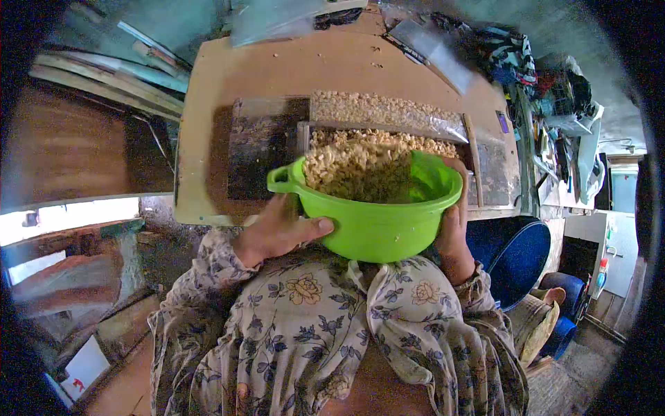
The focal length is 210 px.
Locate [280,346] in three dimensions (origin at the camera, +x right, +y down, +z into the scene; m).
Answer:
(-0.039, 0.119, 0.151)

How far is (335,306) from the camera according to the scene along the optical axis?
18.4cm

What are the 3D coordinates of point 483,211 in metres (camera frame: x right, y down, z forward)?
(0.458, 0.011, 0.497)

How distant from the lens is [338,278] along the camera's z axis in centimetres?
20.8

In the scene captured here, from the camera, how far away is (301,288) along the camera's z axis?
0.659 ft

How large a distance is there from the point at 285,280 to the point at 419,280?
144 millimetres

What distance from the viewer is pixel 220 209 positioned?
0.42 m

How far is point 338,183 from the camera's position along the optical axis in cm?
30.5

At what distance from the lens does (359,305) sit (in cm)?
18.3

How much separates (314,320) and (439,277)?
0.15 meters

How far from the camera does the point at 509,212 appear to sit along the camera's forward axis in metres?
0.49

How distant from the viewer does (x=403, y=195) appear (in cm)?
33.3

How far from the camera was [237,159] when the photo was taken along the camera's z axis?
399 mm

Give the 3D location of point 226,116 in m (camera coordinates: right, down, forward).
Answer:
(-0.215, -0.197, 0.396)

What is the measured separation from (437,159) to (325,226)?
192mm

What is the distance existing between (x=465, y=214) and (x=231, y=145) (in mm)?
432
